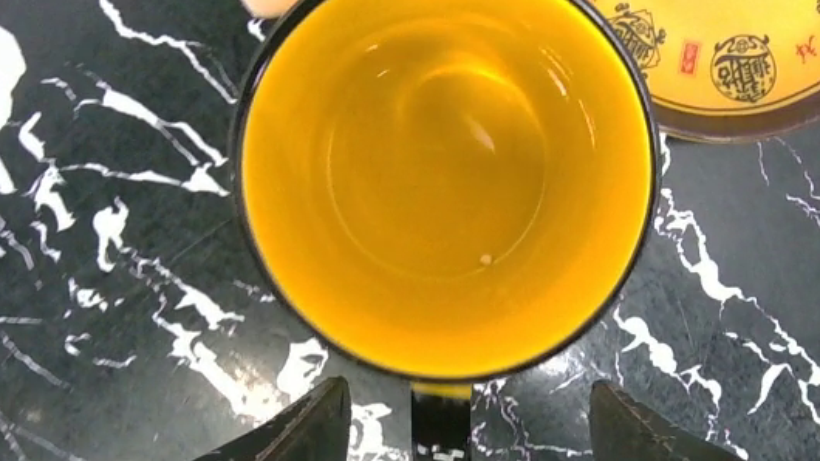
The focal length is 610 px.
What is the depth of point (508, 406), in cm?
23.0
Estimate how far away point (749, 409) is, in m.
0.241
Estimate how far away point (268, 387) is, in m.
0.218
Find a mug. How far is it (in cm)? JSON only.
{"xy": [444, 140], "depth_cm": 18.2}
